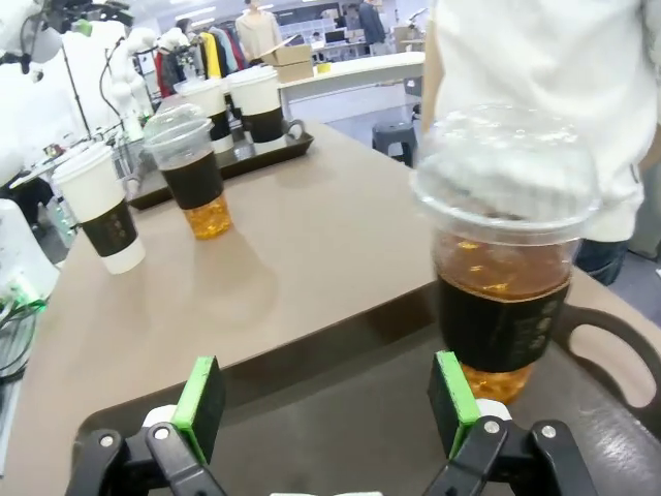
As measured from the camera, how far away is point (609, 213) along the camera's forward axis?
394mm

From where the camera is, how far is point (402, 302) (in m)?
0.287

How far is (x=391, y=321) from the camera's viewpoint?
285mm

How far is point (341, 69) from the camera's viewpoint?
1.911 m

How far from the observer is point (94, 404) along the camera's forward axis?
274 millimetres

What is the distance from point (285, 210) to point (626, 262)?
1.842 metres

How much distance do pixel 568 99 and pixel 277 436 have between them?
0.458 meters

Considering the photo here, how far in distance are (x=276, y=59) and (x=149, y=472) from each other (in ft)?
6.254

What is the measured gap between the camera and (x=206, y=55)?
3.393m

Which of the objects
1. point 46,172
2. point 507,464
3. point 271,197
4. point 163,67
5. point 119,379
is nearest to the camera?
point 507,464

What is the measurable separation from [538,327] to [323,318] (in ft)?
0.642

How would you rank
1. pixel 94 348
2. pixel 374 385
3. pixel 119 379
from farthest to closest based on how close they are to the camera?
pixel 94 348
pixel 119 379
pixel 374 385

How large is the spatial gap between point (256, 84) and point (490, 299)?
0.609 m

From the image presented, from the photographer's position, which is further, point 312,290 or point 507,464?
point 312,290

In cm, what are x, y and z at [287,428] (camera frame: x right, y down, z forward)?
(-3.0, 11.6, 23.7)

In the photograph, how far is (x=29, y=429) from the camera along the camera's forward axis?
24.9 cm

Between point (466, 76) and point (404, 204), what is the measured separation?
0.193 metres

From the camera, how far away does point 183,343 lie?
32.6 cm

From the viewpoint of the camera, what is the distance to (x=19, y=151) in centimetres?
168.4

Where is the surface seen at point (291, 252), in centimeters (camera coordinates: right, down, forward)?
(-4.5, -0.7, 42.1)

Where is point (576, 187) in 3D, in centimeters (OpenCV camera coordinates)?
(9.5, -2.7, 12.1)

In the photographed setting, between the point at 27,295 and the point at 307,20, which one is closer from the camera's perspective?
the point at 27,295

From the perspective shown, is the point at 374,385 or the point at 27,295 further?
the point at 27,295
